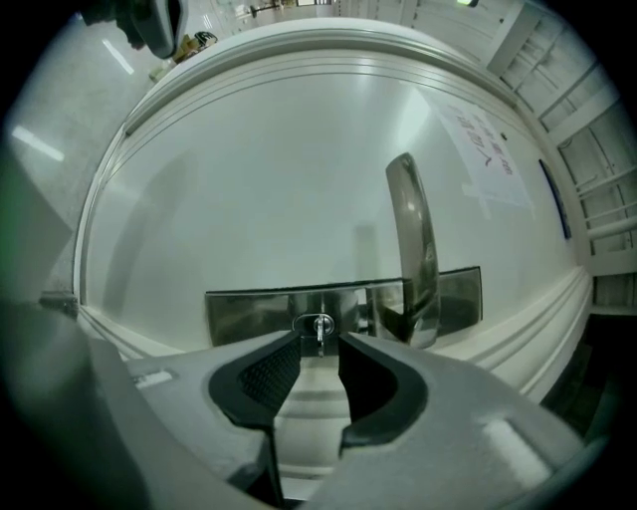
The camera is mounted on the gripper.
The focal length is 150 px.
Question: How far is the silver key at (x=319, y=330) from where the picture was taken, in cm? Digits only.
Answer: 13.2

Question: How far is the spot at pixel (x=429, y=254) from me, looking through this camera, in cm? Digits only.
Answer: 7.5

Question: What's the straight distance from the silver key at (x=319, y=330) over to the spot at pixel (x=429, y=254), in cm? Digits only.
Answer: 11.0

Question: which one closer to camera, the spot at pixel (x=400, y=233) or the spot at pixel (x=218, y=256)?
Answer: spot at pixel (x=400, y=233)

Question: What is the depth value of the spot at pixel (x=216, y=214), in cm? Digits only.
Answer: 16.1

